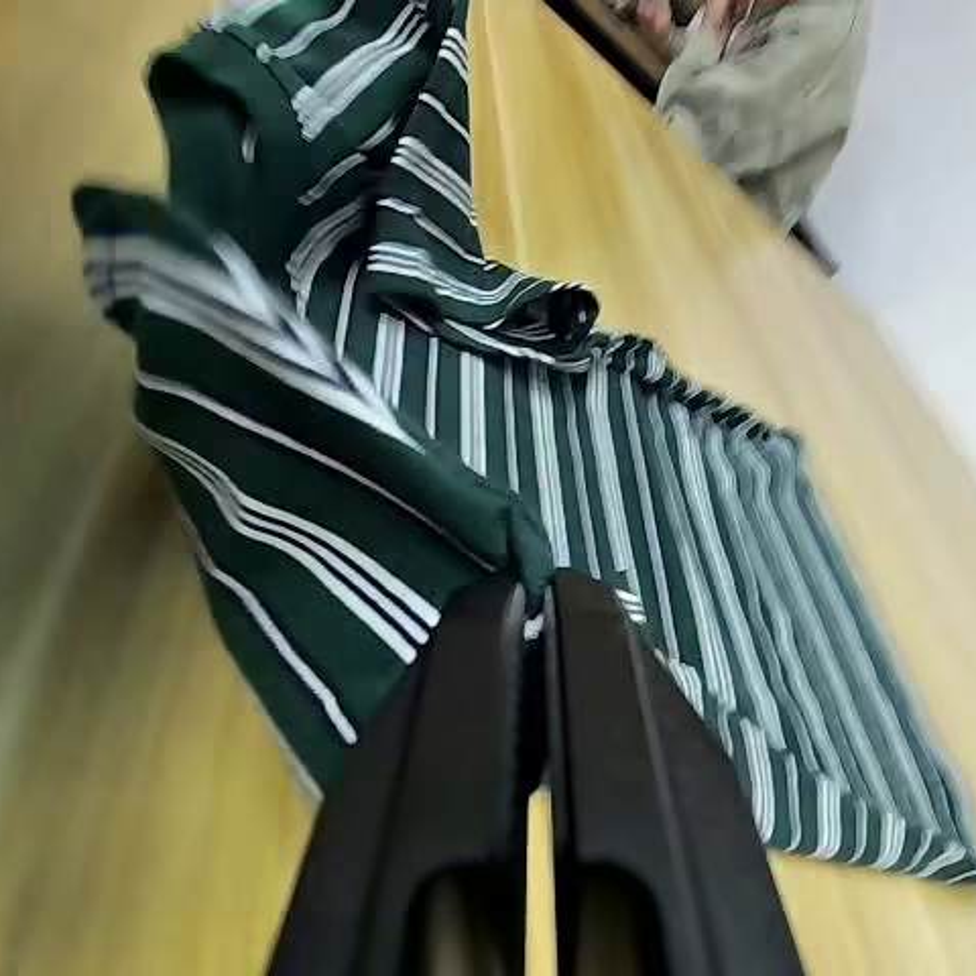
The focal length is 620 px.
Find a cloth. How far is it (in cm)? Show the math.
Position in the image: (757, 96)
Edges: (669, 68), (848, 121)
Span in pixels = sqrt((848 - 669)^2 + (121 - 68)^2) = 187 px
True span ≈ 30.3 cm
Distance = focal length * true span / span in pixels = 620 * 30.3 / 187 = 100.5 cm
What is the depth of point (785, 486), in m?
0.393
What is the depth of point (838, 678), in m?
0.301
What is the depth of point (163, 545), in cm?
13.9
